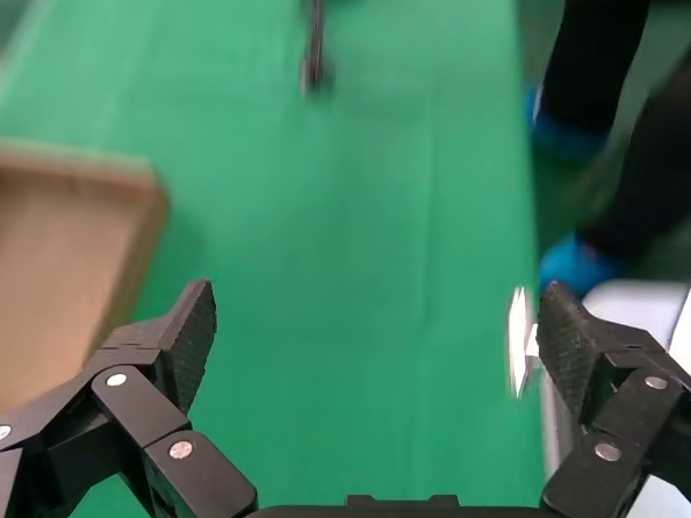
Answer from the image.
Prompt: What's the 3D distance point 340,337 to point 98,105? Reply in plain English.
Response: Point 340,337 and point 98,105 sit about 35.2 centimeters from each other.

Prompt: Given point 474,450 and point 167,195, return the one farther from the camera. Reply in plain English.
Response: As for point 474,450 and point 167,195, the farther away is point 167,195.

Prompt: I'd like the distance from the camera to point 325,216. Reply in plain English.
Response: Point 325,216 has a depth from the camera of 47.2 centimeters.

Prompt: Estimate depth: point 99,252. Reply in plain English.
Response: The camera is separated from point 99,252 by 45.2 centimeters.

Prompt: Is point 98,105 more remote from the camera than point 340,337?
Response: yes

Prompt: Tell me the distance between the camera and point 383,214. Reply in plain English.
Response: The depth at point 383,214 is 47.3 centimeters.

